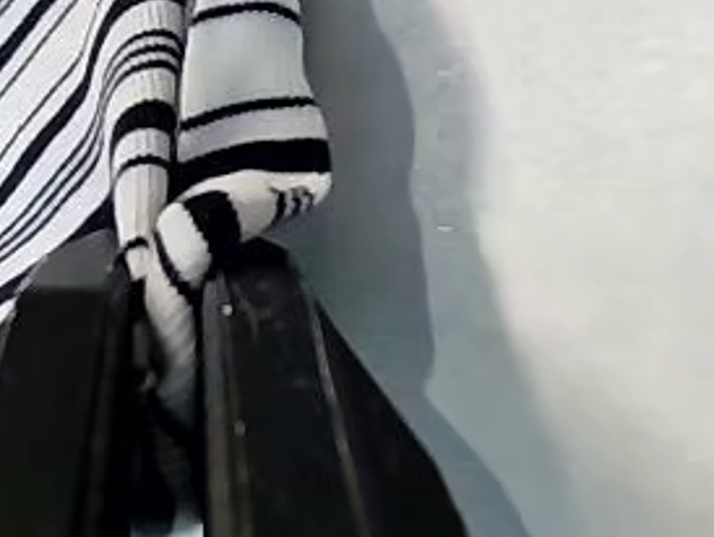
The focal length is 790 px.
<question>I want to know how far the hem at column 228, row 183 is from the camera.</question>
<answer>About 8.4 cm</answer>
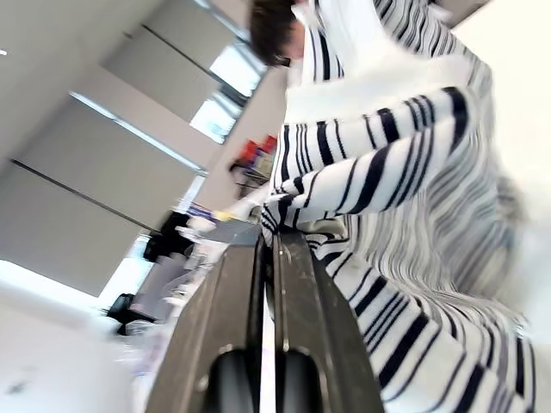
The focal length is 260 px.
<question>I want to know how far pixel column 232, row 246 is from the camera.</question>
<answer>About 7.8 cm</answer>
